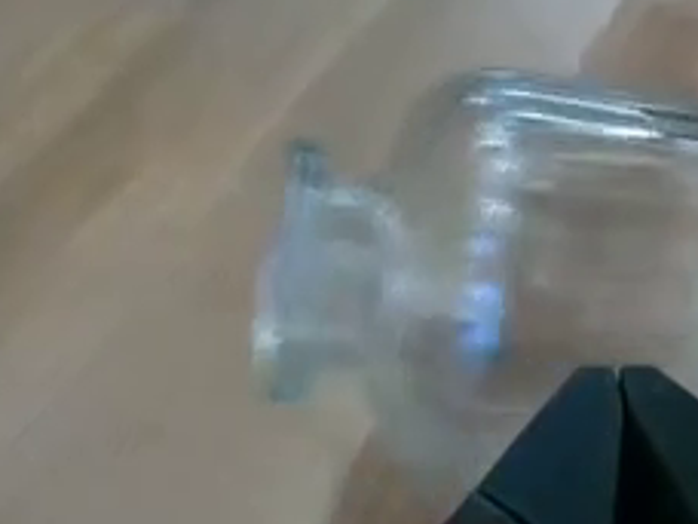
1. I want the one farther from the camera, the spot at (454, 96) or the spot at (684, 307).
Checking the spot at (454, 96) against the spot at (684, 307), the farther from the camera turns out to be the spot at (454, 96).
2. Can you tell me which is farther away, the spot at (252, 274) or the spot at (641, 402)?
Of the spot at (252, 274) and the spot at (641, 402), the more distant from the viewpoint is the spot at (252, 274).
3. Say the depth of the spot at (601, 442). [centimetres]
The camera is separated from the spot at (601, 442) by 8.2 centimeters.
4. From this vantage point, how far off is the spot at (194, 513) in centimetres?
From the lens, the spot at (194, 513) is about 14.6 centimeters away.
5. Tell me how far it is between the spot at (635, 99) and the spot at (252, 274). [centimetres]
A straight line from the spot at (635, 99) to the spot at (252, 274) would be 10.0 centimeters long.
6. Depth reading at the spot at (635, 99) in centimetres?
The z-distance from the camera to the spot at (635, 99) is 21.7 centimeters.
